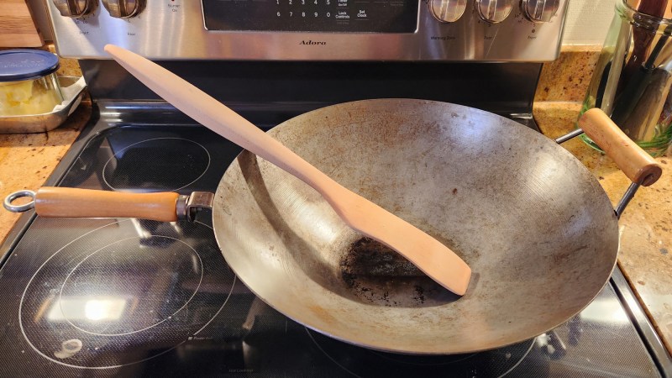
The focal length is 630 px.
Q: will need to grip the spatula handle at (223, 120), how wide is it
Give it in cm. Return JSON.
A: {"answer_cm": 2.4}
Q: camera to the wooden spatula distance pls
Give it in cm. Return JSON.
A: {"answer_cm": 57.0}
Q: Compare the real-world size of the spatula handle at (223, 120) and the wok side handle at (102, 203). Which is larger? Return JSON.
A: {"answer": "spatula handle"}
